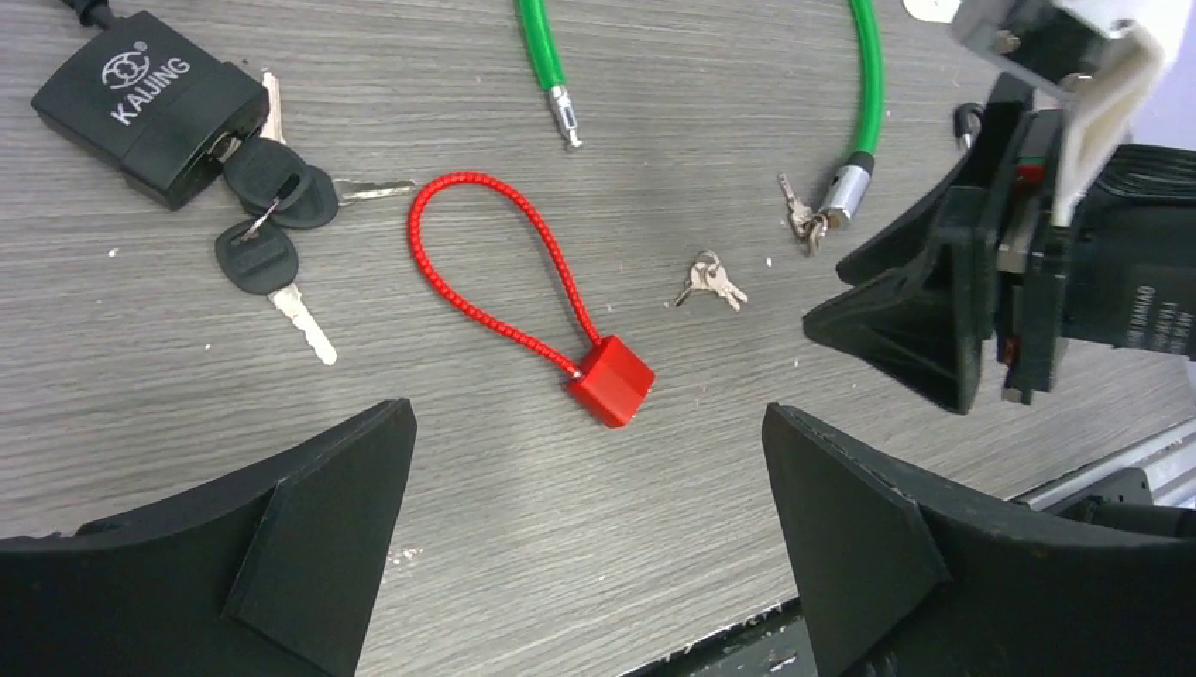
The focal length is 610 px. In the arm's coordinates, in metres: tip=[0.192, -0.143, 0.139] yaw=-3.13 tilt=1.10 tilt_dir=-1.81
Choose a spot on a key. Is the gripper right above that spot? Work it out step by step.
Key: at (255, 247)
Where the gripper would land: (454, 428)
Offset right in the picture ≈ -0.082 m
Offset up in the picture ≈ 0.068 m
Picture right, in the arm's axes = (cos(yaw), sin(yaw)) = (cos(-3.13), sin(-3.13)) = (-1.000, -0.012)
Picture up, in the arm's axes = (-sin(yaw), cos(yaw)) = (0.012, -1.000)
Move = offset right * picture right + offset up * picture up = -0.082 * (-1.000, -0.012) + 0.068 * (0.012, -1.000) = (0.083, -0.067) m
New position = tip + move = (0.192, -0.143) + (0.083, -0.067) = (0.275, -0.210) m
Distance to move = sqrt(0.083^2 + (-0.067)^2) = 0.107 m
Lined up (within 0.02 m)? 0.107 >= 0.02, so no
